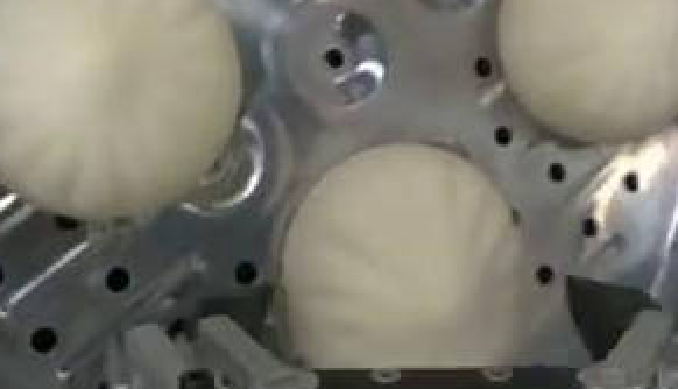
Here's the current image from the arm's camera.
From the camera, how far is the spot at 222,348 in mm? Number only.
171
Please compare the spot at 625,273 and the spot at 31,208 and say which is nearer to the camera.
spot at 31,208
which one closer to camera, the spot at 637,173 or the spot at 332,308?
spot at 332,308
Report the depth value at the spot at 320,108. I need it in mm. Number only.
247
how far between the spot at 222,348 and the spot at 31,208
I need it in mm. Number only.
84
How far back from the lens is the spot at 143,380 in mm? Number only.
162
